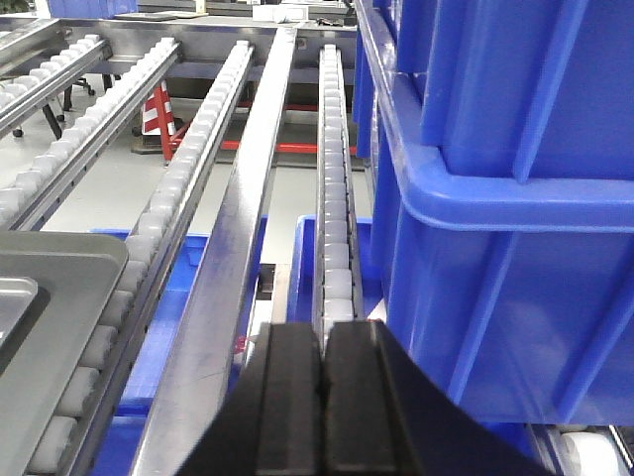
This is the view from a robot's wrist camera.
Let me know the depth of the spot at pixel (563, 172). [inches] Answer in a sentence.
It's 7.6 in away.

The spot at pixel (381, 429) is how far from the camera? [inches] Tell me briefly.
Close to 3.0 in.

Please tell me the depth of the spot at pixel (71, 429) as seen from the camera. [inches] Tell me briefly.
Maybe 11.2 in.

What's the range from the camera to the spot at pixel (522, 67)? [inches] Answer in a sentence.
It's 6.9 in away.

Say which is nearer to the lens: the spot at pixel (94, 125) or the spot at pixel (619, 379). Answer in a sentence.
It looks like the spot at pixel (619, 379) is nearer.

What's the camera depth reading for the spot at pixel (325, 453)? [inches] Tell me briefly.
Depth: 2.9 in.

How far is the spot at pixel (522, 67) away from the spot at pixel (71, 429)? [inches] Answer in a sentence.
I'd say 11.7 in.

